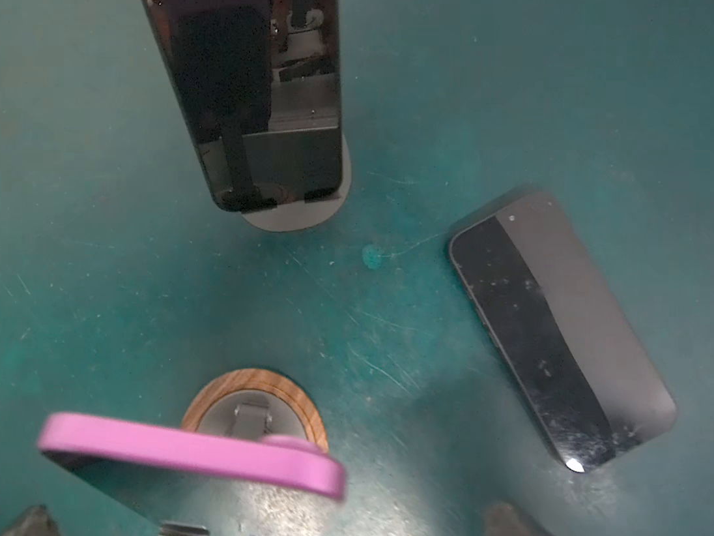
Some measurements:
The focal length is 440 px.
point (328, 353) depth (from camera): 0.280 m
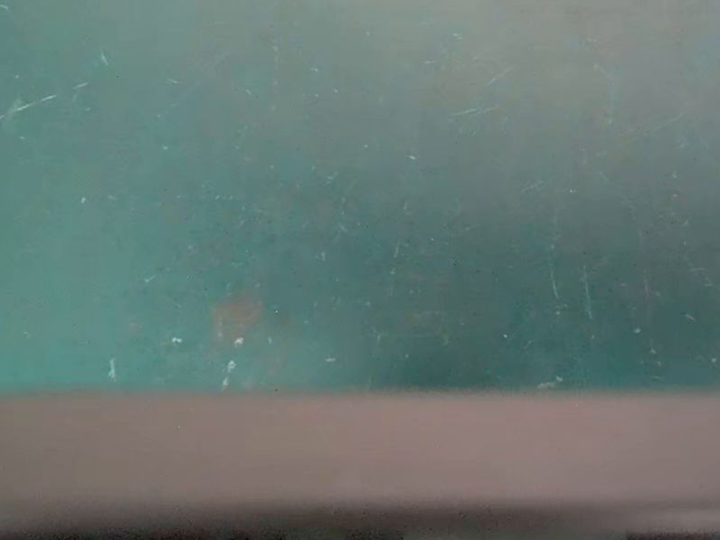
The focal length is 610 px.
point (680, 251) depth (from camera): 0.207 m
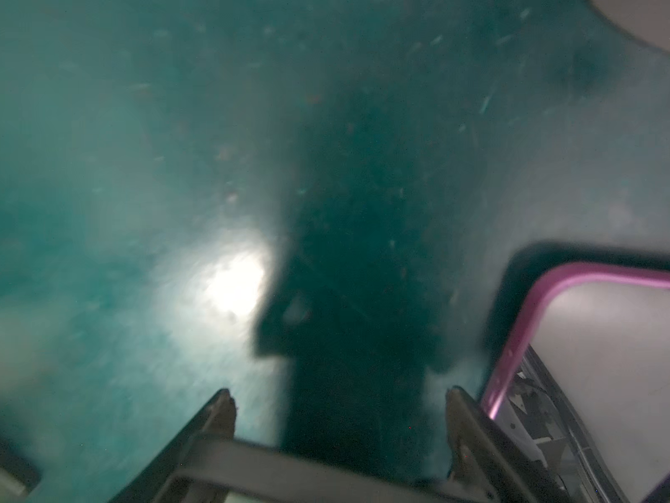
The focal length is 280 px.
point (256, 170) depth (from camera): 0.081 m
